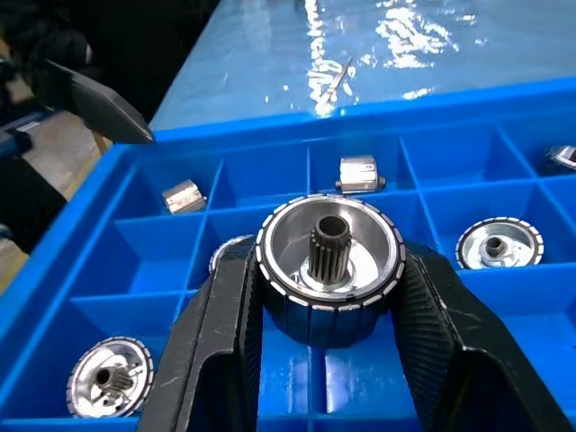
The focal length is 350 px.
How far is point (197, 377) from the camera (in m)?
0.056
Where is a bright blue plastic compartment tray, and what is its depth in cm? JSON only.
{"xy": [119, 265], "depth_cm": 18.5}
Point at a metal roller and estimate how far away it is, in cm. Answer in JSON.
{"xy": [330, 254], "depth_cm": 7.6}
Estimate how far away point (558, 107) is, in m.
0.179
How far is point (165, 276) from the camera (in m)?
0.193
